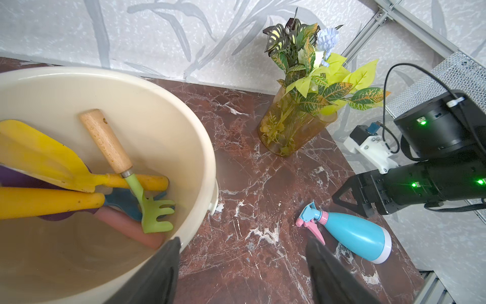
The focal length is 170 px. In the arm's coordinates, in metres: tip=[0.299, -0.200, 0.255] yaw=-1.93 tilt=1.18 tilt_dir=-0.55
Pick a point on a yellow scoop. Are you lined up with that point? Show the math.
Yellow scoop: pixel (53, 168)
Spot straight below the gripper: (177, 278)
Offset right in the picture ≈ -0.157 m
Offset up in the picture ≈ 0.077 m
Picture right, in the arm's axes = (cos(yaw), sin(yaw)) = (cos(-1.93), sin(-1.93)) = (-0.352, -0.936)
Picture up, in the arm's axes = (-sin(yaw), cos(yaw)) = (0.936, -0.352)
Move = offset right × picture right + offset up × picture up = -0.157 × (-0.352, -0.936) + 0.077 × (0.936, -0.352) = (0.127, 0.120) m
Goal = tip + move = (0.299, -0.200) + (0.127, 0.120) = (0.426, -0.080) m
Distance to move = √(0.127² + 0.120²) = 0.175 m
Lined up (within 0.02 m)? 0.175 ≥ 0.02, so no
